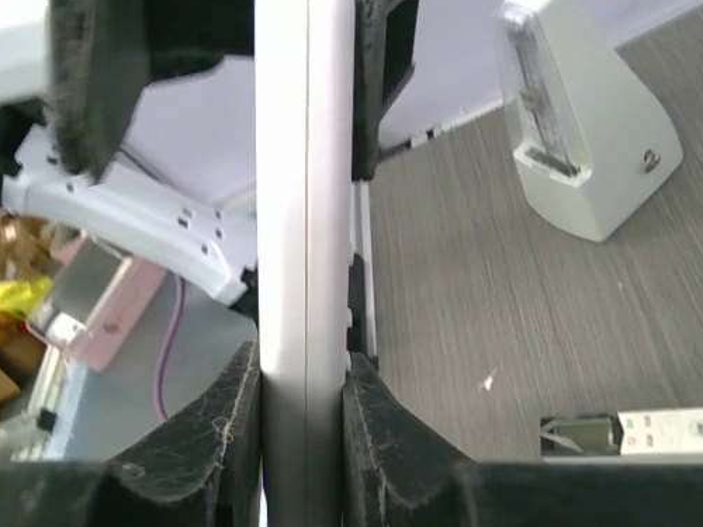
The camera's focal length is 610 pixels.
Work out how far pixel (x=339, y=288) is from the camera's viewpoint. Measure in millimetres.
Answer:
110 millimetres
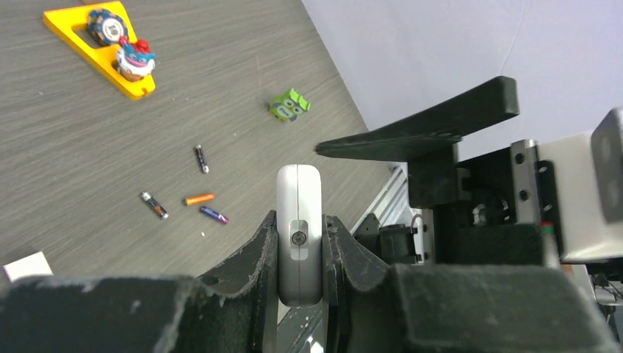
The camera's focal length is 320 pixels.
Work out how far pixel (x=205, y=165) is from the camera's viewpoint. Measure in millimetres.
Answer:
476 millimetres
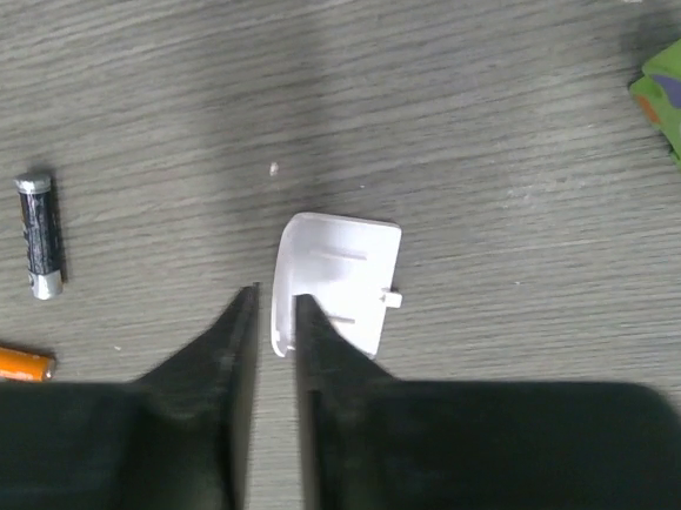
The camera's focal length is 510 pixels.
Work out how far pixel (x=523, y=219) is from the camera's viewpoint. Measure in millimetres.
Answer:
153 millimetres
